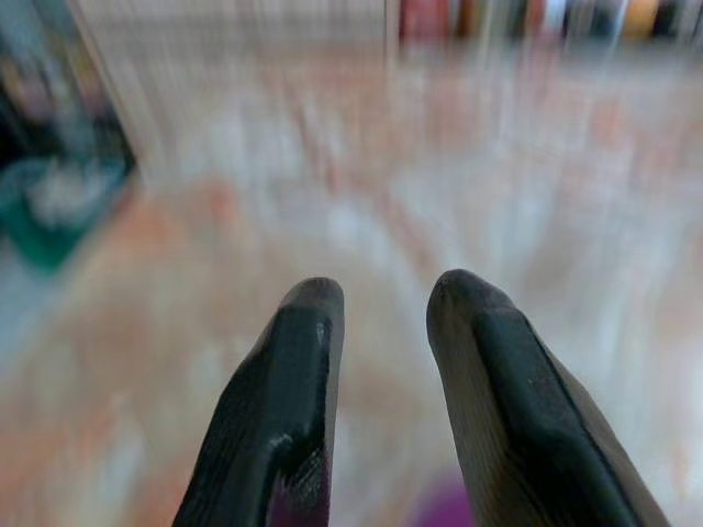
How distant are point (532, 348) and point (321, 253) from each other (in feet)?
0.980

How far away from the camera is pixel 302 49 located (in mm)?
825

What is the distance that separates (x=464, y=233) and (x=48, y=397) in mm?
315

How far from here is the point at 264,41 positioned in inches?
32.21

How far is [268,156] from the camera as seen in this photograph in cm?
47.3

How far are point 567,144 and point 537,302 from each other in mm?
241

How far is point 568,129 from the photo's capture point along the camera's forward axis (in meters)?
0.501

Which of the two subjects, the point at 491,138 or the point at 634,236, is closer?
the point at 634,236

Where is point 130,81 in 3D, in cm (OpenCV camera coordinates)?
(-45.8, -36.2, 87.8)

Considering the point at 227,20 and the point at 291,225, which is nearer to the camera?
the point at 291,225

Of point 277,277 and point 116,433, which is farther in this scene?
point 277,277

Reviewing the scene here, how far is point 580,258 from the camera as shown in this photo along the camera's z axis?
347 mm

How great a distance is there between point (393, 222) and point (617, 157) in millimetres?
252

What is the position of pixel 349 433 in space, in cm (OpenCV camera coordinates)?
(-0.6, 9.6, 25.1)

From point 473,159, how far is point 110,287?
352 millimetres

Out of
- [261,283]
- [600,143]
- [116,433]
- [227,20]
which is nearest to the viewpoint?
[116,433]

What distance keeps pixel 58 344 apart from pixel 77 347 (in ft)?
0.048

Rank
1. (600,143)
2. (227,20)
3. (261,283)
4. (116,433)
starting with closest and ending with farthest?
(116,433)
(261,283)
(600,143)
(227,20)

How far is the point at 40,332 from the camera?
0.311 metres

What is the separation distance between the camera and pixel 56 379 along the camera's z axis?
0.282 meters

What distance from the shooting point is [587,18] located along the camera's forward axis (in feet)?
3.521

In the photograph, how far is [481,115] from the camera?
532mm

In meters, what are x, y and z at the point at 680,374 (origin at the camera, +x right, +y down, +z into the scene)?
(0.196, 0.068, 0.272)
